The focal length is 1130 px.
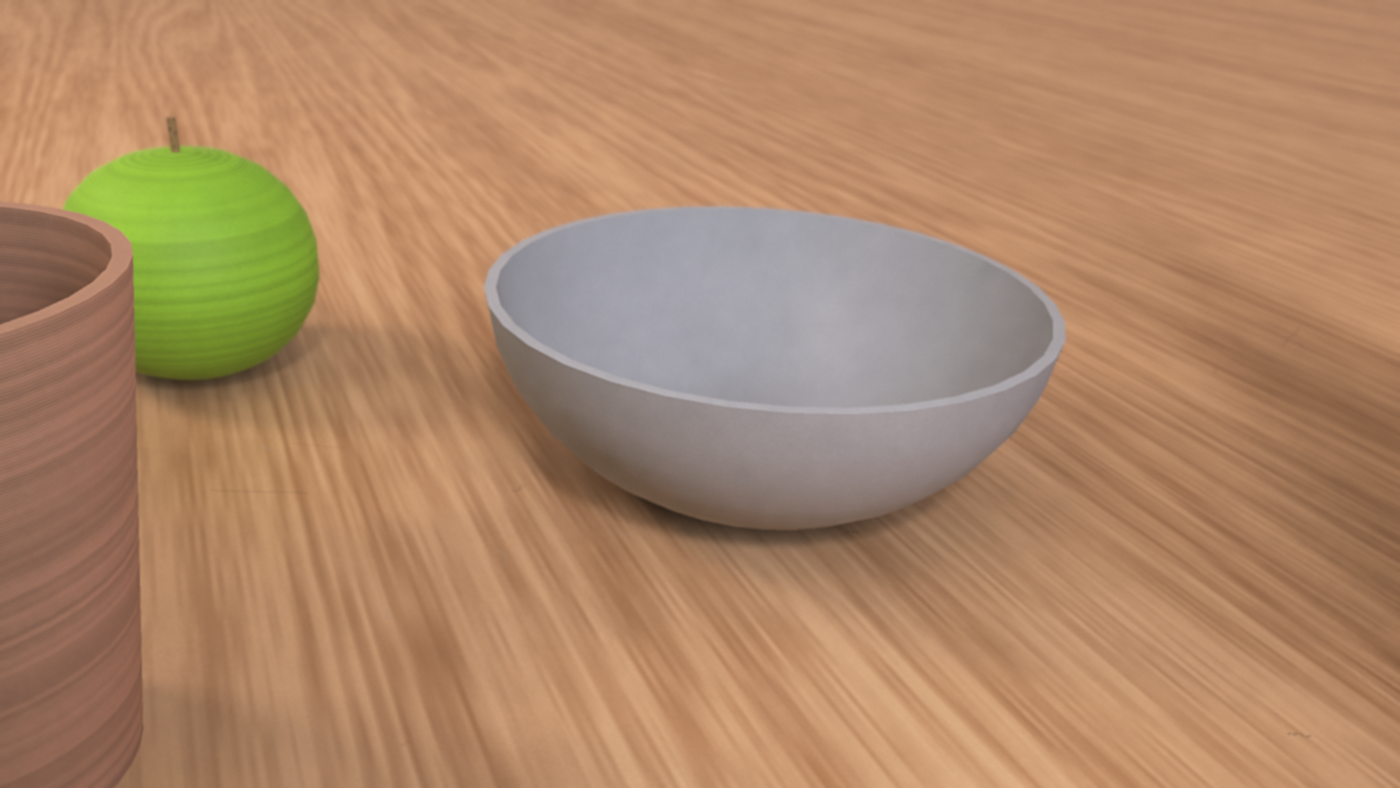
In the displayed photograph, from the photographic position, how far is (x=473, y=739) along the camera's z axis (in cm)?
22.2

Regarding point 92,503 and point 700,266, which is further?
point 700,266

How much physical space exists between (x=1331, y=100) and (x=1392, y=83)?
0.566ft

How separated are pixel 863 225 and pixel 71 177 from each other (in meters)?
0.405

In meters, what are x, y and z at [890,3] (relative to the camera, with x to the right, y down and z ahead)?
(0.248, -0.508, 1.476)

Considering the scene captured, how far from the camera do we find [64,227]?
19.8 centimetres

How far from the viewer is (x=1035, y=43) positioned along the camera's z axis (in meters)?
1.204

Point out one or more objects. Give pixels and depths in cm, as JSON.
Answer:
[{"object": "bowl", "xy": [770, 345], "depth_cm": 37.2}]

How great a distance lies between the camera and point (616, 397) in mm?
248

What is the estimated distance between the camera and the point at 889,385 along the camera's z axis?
0.354m

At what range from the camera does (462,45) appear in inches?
38.27

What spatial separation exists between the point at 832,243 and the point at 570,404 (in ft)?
0.476

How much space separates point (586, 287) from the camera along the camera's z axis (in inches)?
13.86

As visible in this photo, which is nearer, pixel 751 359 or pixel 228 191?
pixel 228 191

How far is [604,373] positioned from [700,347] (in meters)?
0.122

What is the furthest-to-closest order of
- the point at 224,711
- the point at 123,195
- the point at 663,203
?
the point at 663,203
the point at 123,195
the point at 224,711

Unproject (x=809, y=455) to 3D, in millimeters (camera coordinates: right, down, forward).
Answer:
(24, 13, 244)

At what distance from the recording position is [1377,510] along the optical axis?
1.073 ft
